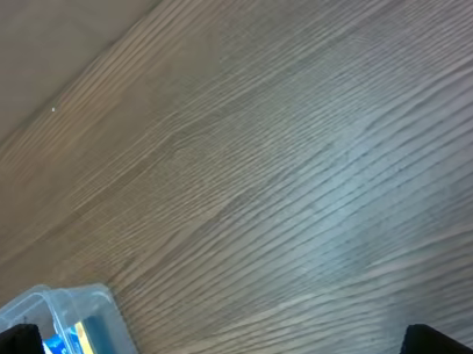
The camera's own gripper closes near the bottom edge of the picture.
Where along the depth axis is the container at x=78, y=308, counting from the camera? Answer in a sentence.
The depth of the container is 17.4 inches.
sideways offset the container vs gripper
Answer in a sentence.
The lateral move that lines the hand up with the container is 6.5 inches left.
